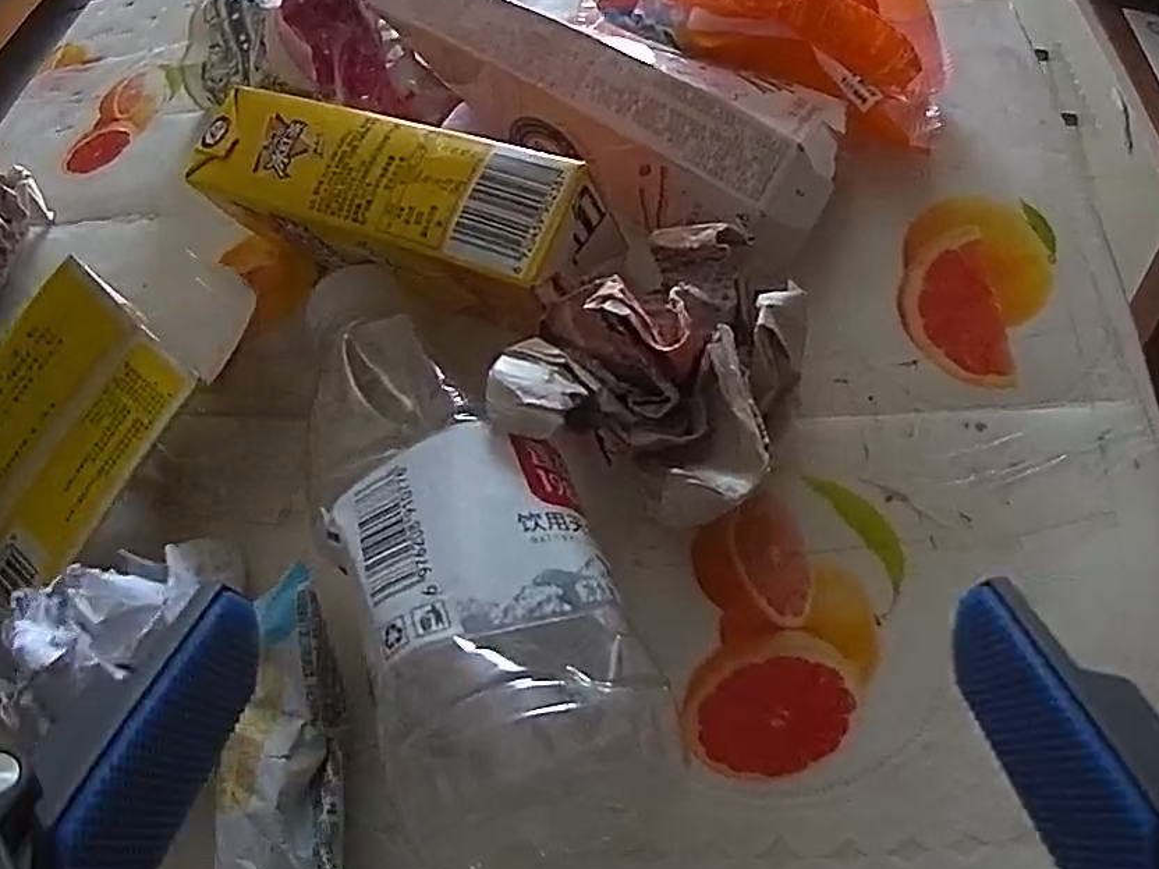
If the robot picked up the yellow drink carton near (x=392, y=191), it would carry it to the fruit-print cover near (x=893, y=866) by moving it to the right in the frame.
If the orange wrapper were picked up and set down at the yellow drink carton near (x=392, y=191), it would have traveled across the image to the left.
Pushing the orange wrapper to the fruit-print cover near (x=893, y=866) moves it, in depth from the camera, closer
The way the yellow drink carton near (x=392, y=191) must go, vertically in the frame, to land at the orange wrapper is up.
